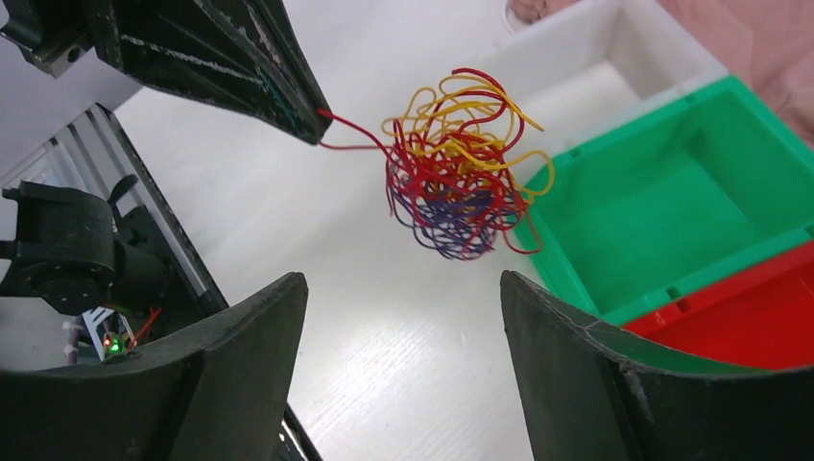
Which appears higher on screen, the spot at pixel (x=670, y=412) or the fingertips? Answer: The fingertips.
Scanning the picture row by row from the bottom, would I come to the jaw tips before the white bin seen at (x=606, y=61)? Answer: Yes.
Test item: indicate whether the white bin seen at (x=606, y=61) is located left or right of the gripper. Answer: Right.
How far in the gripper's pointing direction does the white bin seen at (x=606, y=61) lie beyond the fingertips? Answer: ~30.5 cm.
